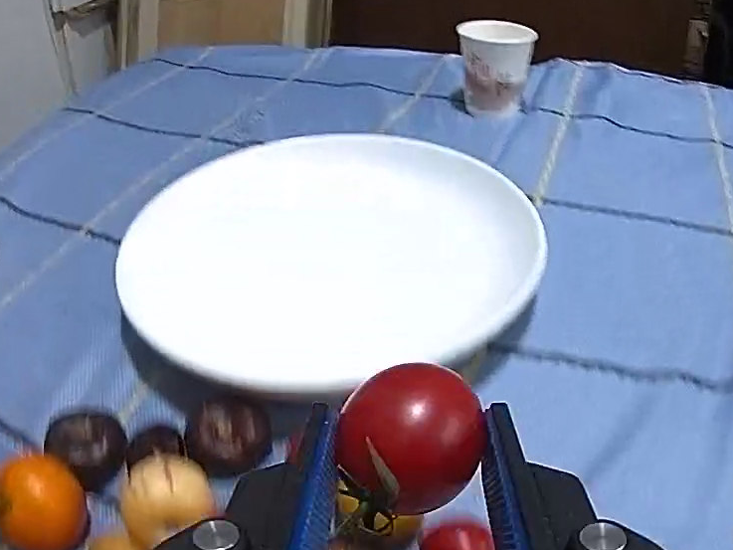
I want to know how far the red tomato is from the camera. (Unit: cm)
That's 11 cm.
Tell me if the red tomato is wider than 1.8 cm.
yes
